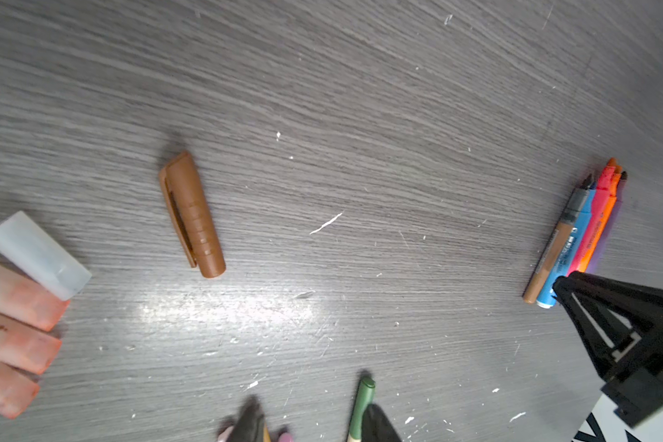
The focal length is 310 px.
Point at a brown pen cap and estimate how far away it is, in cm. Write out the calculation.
Location: (179, 176)
Opposite edges: (173, 159), (209, 277)
Size in the image = sqrt((209 - 173)^2 + (277 - 159)^2) = 123 px
Real size: about 5.5 cm
Depth = focal length * real size / size in the image = 310 * 5.5 / 123 = 13.9 cm
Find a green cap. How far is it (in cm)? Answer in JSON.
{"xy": [367, 384], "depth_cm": 25.2}
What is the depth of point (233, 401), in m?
0.212
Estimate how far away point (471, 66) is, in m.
0.186
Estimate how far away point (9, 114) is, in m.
0.114
